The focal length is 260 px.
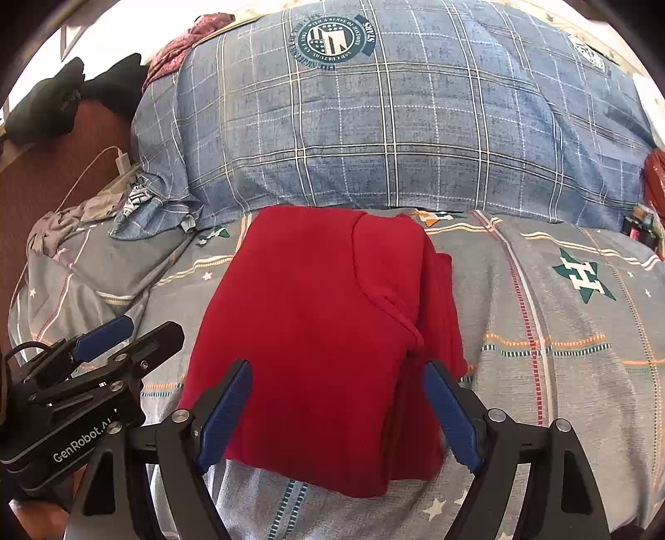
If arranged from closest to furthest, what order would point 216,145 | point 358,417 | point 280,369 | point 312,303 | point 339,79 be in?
1. point 358,417
2. point 280,369
3. point 312,303
4. point 339,79
5. point 216,145

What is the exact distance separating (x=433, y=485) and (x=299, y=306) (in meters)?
0.15

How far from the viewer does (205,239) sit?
1.470 ft

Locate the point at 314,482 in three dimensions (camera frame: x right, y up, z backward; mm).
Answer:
(-10, -93, -101)

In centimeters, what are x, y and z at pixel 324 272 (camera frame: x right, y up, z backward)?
(-0.6, 1.5, -18.7)

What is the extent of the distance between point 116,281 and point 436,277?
0.47m

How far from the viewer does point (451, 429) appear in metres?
0.07

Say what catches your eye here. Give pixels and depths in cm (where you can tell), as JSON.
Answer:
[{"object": "red garment", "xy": [316, 332], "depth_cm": 14.6}, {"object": "blue plaid pillow", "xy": [395, 125], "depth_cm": 33.6}, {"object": "grey bedsheet", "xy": [561, 332]}]

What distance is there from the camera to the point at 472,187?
1.150 ft

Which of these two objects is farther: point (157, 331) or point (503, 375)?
point (503, 375)

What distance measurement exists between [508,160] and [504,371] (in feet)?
1.15

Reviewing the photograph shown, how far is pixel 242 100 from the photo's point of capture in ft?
1.18

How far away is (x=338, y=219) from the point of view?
0.24 m

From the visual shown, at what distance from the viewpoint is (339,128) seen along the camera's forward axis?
1.165 ft

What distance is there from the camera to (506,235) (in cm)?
26.6

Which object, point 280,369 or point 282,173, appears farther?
point 282,173

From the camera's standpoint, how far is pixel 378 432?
104mm

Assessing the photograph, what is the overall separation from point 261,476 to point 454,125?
1.629ft
